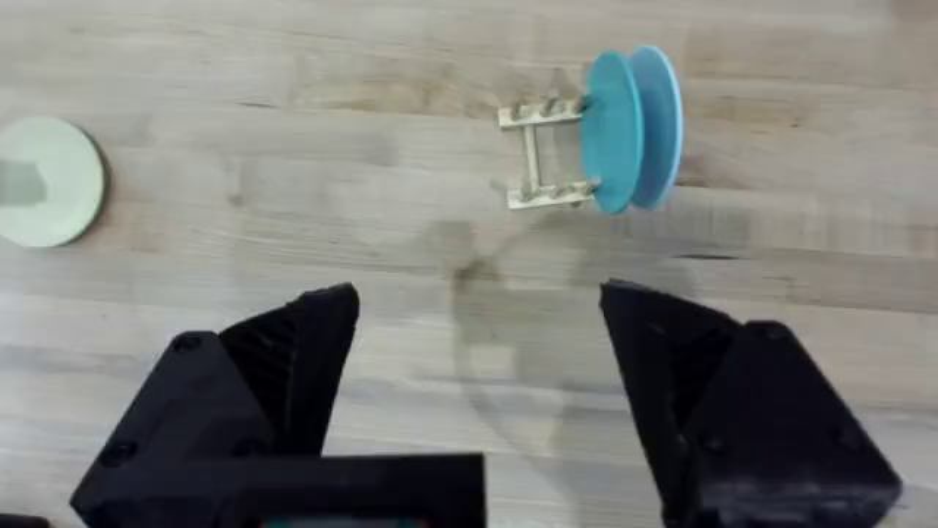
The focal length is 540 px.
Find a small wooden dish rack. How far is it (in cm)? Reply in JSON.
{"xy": [545, 154], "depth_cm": 45.4}
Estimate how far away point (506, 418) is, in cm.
45.6
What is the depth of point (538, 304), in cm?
45.5
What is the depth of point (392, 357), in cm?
46.1
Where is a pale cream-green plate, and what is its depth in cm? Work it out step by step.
Pixel: (47, 179)
Edges: (54, 118), (54, 245)
Span in the image = 245 - 118 = 127 px
Real span ≈ 11.4 cm
Depth = focal length · real span / span in the image = 540 · 11.4 / 127 = 48.5 cm
